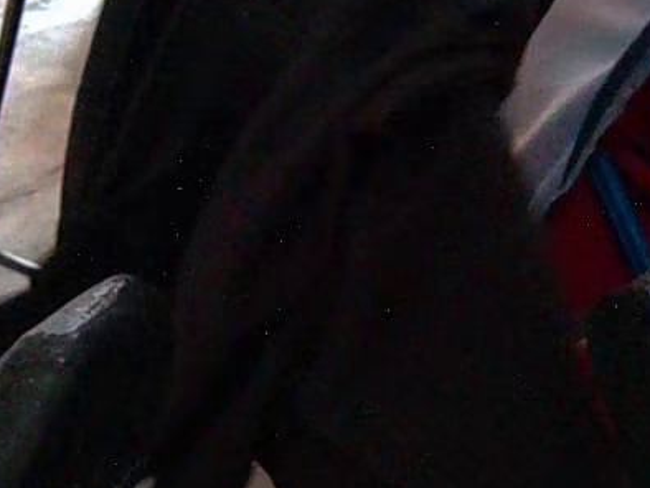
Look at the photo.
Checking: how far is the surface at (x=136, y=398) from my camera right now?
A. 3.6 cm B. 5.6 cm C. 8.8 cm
C
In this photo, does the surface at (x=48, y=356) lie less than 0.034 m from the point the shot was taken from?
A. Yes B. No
B
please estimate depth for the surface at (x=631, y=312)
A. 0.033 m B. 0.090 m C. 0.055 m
B
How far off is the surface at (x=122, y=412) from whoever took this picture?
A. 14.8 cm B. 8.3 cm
B
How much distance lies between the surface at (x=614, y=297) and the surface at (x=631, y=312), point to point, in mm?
6 mm
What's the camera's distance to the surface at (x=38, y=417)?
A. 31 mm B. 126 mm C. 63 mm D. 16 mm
C
